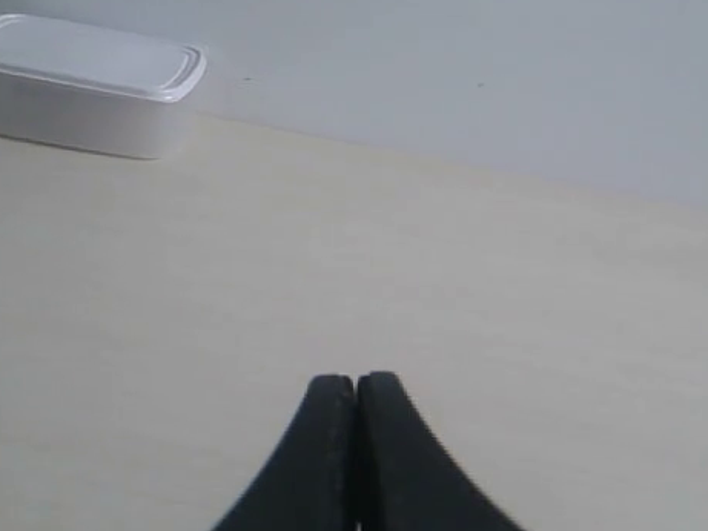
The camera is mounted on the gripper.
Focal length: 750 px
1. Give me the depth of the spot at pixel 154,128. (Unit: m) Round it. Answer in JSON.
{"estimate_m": 0.59}
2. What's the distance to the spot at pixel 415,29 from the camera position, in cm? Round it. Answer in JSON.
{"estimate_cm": 65}
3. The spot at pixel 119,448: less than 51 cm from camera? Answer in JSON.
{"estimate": true}
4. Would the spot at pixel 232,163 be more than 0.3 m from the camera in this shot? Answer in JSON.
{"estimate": true}
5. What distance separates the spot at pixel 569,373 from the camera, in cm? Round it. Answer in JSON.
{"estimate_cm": 48}
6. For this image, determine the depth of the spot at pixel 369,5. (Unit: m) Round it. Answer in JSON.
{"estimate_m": 0.65}
